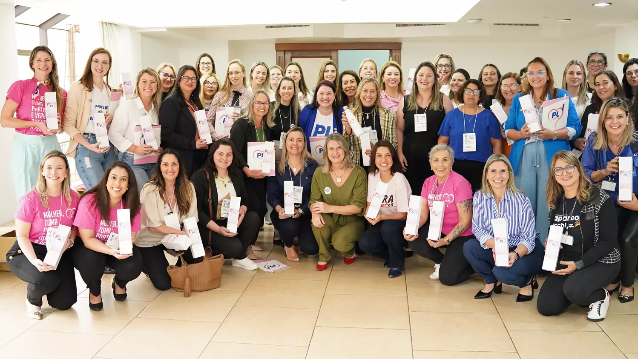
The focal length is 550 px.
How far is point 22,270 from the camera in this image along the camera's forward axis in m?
3.68

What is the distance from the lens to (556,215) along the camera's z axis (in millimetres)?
3721

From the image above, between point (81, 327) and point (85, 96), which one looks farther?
point (85, 96)

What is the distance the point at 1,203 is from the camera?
5733 millimetres

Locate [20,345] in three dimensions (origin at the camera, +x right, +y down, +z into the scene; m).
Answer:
(-1.79, 0.99, 3.33)

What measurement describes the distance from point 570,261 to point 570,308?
1.32 ft

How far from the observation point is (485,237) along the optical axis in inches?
155

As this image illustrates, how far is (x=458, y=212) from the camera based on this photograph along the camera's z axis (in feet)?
14.0

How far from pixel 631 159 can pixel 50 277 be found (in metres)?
3.91

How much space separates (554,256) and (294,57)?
8108 mm

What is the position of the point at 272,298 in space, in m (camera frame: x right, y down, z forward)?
(-0.34, 0.88, 4.07)

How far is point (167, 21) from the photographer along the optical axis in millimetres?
8215

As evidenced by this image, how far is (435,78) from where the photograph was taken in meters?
4.81

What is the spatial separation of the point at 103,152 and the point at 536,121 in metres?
3.41

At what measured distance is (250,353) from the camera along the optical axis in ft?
10.5

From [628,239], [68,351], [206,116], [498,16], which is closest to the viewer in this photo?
[68,351]

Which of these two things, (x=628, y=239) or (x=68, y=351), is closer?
(x=68, y=351)

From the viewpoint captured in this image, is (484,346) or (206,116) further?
(206,116)

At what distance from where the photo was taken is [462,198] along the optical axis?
424cm

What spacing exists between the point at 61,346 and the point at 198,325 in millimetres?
810

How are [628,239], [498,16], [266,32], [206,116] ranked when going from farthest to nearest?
[266,32] > [498,16] > [206,116] > [628,239]

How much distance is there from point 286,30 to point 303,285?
6.42 meters

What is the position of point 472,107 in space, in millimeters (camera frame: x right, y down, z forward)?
(1307, -611, 4701)
